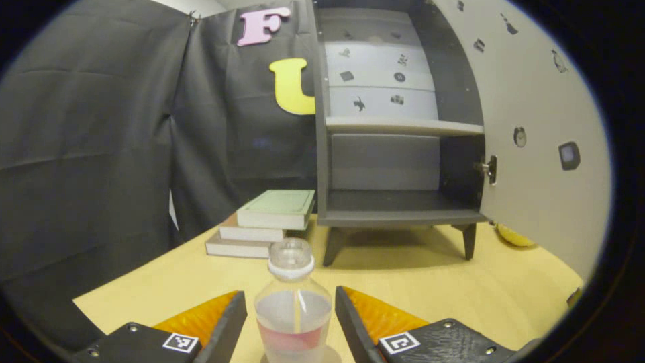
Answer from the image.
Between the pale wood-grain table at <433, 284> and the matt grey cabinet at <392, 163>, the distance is 0.451 metres.
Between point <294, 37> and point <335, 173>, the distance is 0.832 metres.
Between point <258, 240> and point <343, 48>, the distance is 0.811 metres.
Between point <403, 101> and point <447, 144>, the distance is 0.229 metres.
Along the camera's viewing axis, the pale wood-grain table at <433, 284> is 0.370 metres out.
